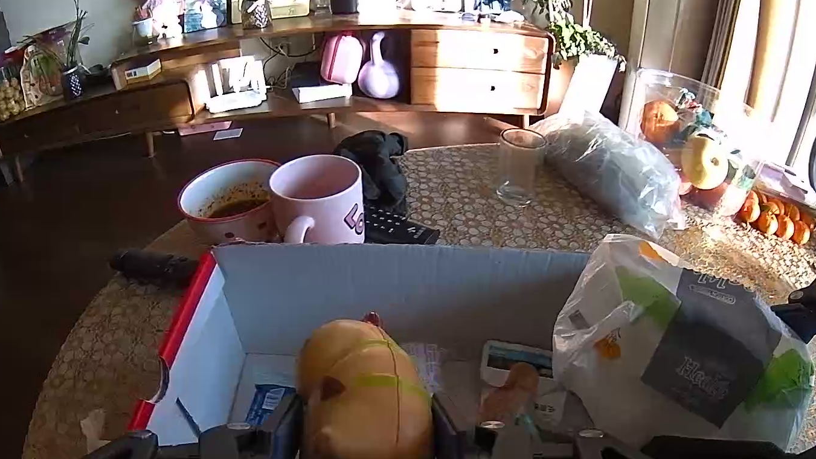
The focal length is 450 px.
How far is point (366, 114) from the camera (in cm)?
176.3
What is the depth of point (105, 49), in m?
1.63
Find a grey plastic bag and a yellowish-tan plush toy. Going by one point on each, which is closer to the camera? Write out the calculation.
Grey plastic bag: at (612, 172), depth: about 46.1 cm
Yellowish-tan plush toy: at (364, 407), depth: about 12.1 cm
Comparison: 12.1 < 46.1
Answer: yellowish-tan plush toy
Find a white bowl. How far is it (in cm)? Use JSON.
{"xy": [225, 202], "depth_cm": 49.4}
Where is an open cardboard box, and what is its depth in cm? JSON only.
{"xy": [400, 281], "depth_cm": 29.9}
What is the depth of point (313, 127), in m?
1.88
